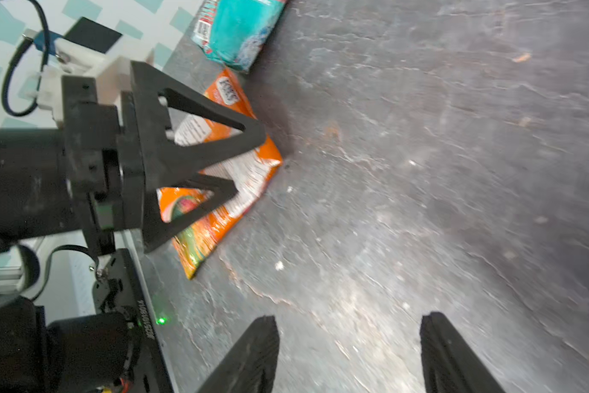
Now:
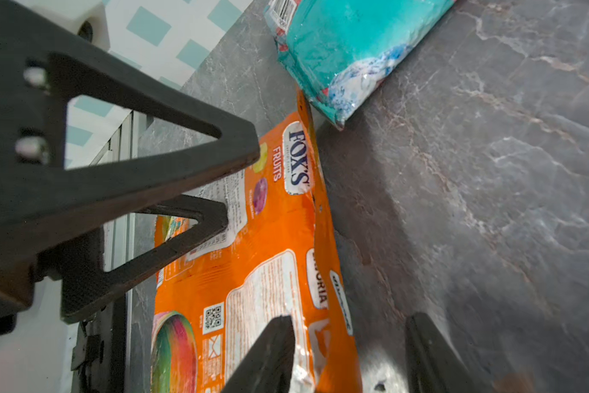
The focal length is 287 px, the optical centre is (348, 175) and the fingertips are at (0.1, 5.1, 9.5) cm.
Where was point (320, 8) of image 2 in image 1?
[223, 22]
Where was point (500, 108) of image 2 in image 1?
[309, 40]
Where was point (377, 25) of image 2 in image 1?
[252, 21]
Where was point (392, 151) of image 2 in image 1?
[273, 75]
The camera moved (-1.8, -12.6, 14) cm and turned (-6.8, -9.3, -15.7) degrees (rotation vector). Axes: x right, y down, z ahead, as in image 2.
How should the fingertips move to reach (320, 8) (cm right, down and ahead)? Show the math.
Same point in image 1: (223, 22)
Lens distortion: small, but non-square pixels can throw off triangulation
Depth by eye ≈ 16.1 cm
Right of the camera ≈ -1.6 cm
Down from the camera ≈ -8.7 cm
Offset = (right, down, depth) − fingertips = (-1.6, -8.7, 16.1) − (0.1, 5.1, 9.5) = (-1.7, -13.8, 6.6) cm
Would closing now pinch that exact spot? no
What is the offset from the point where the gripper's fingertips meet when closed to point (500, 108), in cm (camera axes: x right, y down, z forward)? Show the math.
Same point in image 1: (309, 40)
Lens distortion: small, but non-square pixels can throw off triangulation
Depth by eye ≈ 11.7 cm
Right of the camera ≈ 6.2 cm
Down from the camera ≈ -2.5 cm
Offset = (right, down, depth) − fingertips = (6.2, -2.5, 11.7) − (0.1, 5.1, 9.5) = (6.1, -7.6, 2.2) cm
Would closing now pinch that exact spot? no
